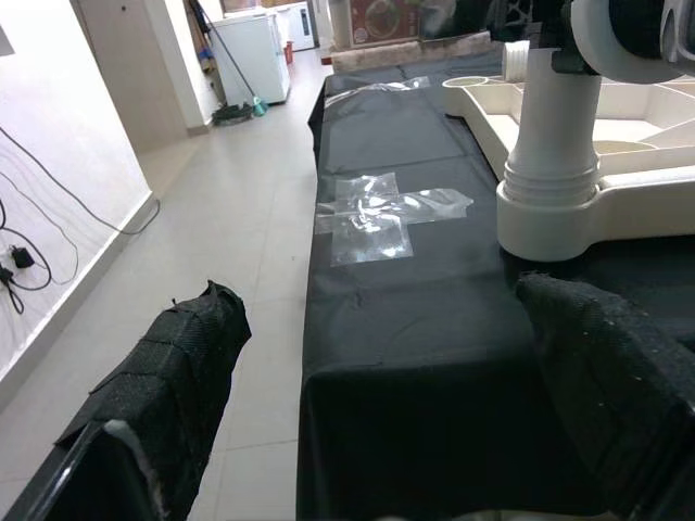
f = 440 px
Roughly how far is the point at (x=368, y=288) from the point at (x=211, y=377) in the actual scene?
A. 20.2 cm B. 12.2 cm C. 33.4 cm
A.
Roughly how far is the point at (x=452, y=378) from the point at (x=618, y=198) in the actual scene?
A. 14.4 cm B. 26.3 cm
A.
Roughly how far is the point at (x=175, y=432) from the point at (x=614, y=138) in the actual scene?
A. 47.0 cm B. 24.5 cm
A.
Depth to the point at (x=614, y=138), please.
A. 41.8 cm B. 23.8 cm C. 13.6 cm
A.
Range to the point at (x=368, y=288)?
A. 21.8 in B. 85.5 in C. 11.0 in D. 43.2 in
C.
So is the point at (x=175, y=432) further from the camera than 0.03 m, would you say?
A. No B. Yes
B.
